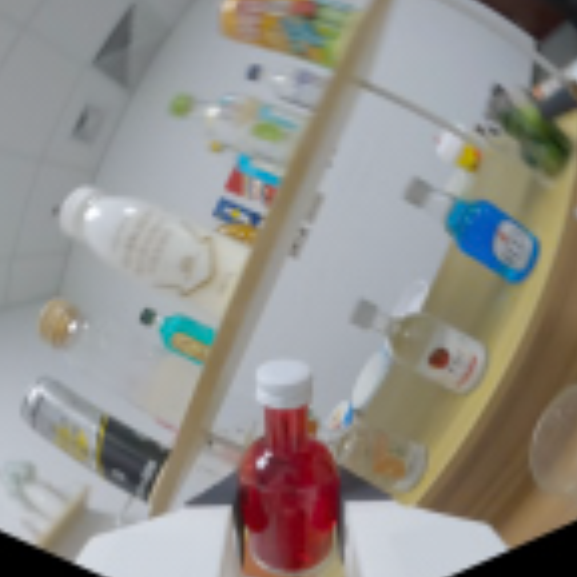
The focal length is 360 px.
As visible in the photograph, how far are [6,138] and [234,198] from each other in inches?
53.81

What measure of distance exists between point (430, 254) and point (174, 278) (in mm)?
1970

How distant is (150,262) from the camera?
20.5 centimetres

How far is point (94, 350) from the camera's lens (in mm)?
223

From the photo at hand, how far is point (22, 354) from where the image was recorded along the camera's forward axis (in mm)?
1372

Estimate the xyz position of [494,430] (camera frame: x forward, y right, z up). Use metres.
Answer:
(0.347, 0.254, -0.170)

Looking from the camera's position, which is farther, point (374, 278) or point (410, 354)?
point (374, 278)

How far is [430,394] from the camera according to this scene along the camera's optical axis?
0.864 feet

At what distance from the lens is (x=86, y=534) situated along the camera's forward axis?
731mm

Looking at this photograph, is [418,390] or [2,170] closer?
[418,390]

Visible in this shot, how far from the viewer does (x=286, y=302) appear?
6.692 ft

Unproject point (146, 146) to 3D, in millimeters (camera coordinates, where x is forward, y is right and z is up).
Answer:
(1997, -906, 929)

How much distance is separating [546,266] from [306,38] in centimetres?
21.1

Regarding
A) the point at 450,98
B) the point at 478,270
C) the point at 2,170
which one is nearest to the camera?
the point at 478,270

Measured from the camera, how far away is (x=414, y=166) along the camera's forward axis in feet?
6.21

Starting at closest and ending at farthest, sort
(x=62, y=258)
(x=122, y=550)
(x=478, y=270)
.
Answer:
(x=122, y=550), (x=478, y=270), (x=62, y=258)

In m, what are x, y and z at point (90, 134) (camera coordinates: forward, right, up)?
(1.769, -1.219, 0.979)

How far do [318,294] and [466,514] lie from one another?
5.678 ft

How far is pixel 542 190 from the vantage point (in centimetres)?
20.3

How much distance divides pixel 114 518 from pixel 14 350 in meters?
1.07

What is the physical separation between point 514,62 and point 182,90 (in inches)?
94.80

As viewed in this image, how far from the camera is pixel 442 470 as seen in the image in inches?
7.59

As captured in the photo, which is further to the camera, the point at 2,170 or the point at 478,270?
the point at 2,170
